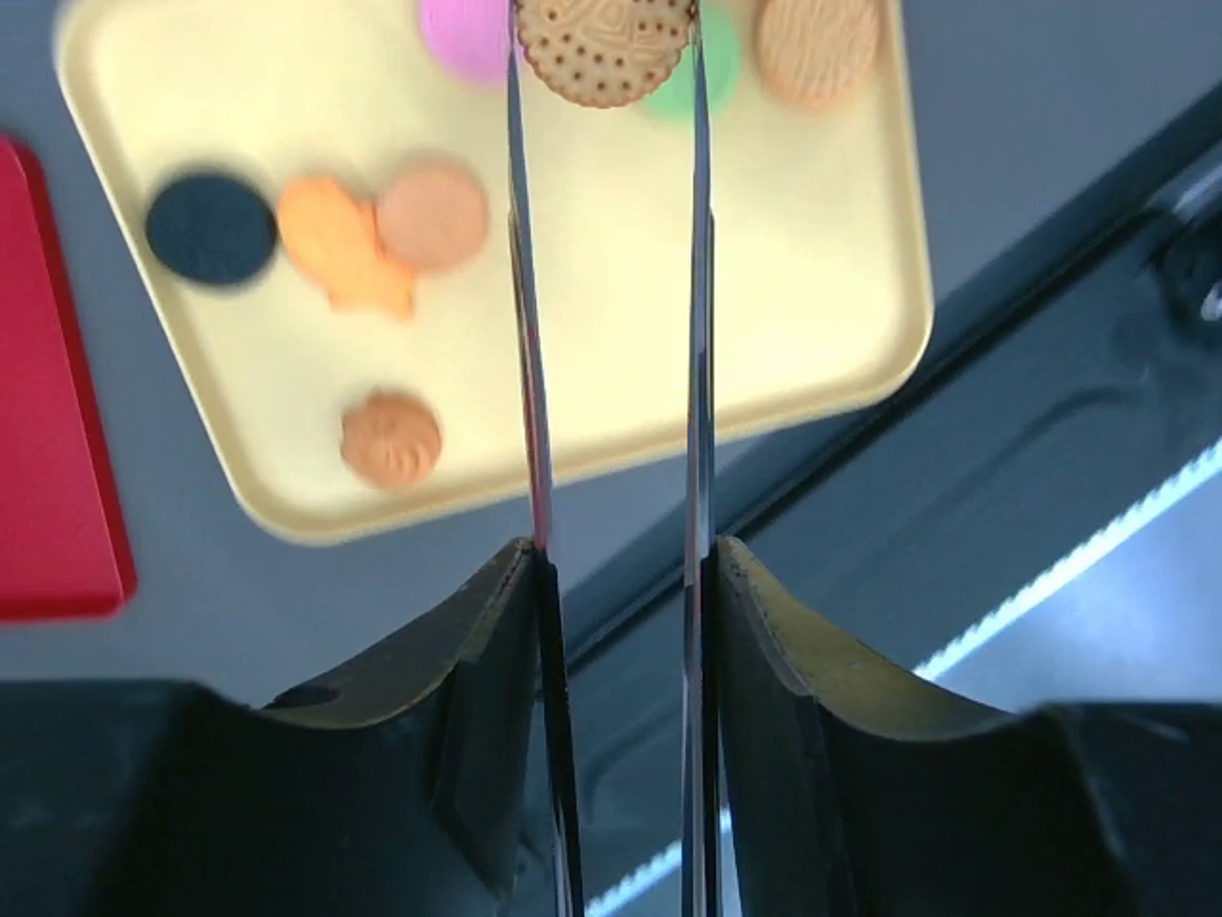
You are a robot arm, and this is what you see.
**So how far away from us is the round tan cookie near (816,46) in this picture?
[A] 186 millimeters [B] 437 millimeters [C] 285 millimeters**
[C]

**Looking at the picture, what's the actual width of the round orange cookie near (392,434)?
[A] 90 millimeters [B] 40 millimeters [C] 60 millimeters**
[B]

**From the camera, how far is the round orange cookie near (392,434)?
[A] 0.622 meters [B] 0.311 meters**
[B]

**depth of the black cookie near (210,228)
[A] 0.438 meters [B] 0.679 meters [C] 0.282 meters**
[C]

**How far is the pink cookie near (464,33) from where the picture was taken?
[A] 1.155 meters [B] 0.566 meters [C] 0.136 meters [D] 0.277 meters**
[D]

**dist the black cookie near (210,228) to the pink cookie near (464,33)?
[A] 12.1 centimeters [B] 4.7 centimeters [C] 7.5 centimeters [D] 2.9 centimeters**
[A]

